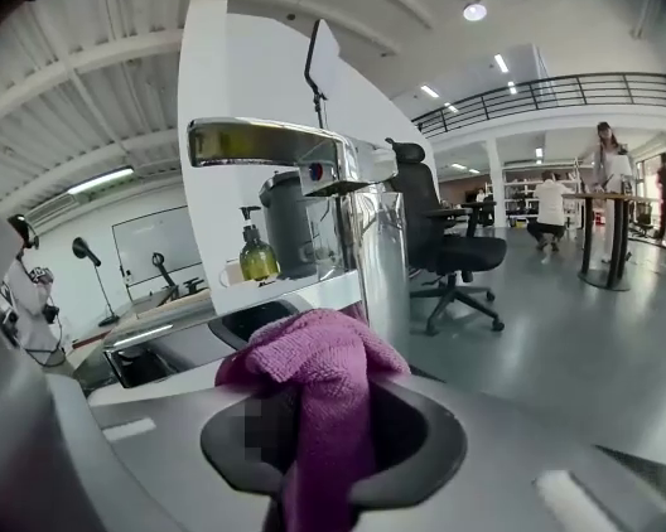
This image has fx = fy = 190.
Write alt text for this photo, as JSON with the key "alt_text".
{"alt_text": "A gripper holding a cloth near a chrome faucet in a large workshop, with an office chair and people in the background"}
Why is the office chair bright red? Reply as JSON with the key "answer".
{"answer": "The office chair isn't red; it's black."}
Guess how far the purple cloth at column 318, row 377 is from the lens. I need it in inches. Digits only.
3.2
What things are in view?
Faucet, cloth, gripper, soap bottle, office chair, whiteboard, round table, people, railing
